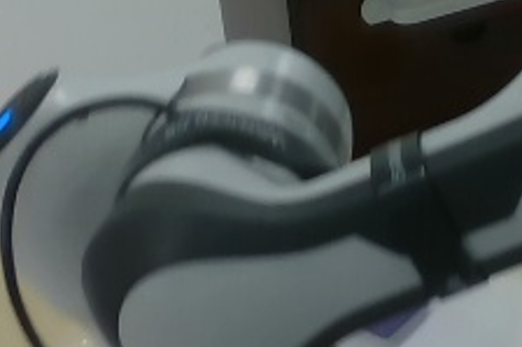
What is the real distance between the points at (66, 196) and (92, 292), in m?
0.08
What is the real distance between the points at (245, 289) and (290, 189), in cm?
4.3
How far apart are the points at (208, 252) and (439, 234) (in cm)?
8.9
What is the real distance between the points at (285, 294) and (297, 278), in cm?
0.8
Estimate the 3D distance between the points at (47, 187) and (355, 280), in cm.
16.8
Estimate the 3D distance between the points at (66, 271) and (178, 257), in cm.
12.9
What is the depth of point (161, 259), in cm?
54.9
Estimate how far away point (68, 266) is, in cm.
65.6
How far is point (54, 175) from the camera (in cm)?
64.2
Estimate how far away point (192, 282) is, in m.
0.55
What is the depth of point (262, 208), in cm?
55.3
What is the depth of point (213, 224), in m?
0.55
